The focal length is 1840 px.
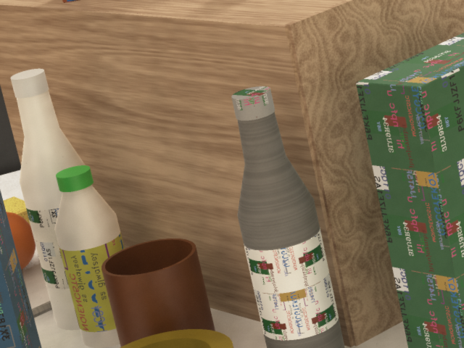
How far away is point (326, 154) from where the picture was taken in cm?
143.6

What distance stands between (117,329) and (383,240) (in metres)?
0.229

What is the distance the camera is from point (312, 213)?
1.400 meters

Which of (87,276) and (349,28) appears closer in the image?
(349,28)

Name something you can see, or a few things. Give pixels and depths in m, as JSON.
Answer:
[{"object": "bottle", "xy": [282, 235], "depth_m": 1.387}]

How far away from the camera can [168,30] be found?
1524 mm

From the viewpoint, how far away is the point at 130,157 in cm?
164.2

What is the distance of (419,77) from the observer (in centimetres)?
133.7

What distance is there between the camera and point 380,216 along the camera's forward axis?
1478mm

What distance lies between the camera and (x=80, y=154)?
171.1cm

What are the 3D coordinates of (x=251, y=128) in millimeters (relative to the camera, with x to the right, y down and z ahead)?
(15, -34, 1379)

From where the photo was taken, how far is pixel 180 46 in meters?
1.519

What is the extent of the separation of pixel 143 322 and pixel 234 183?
14.1 cm

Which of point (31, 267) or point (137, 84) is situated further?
point (31, 267)

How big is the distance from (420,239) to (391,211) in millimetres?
32

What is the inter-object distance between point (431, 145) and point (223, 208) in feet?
0.904

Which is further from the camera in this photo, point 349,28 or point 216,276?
point 216,276

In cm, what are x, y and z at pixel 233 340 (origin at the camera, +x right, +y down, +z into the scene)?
(0.2, 13.9, 154.3)
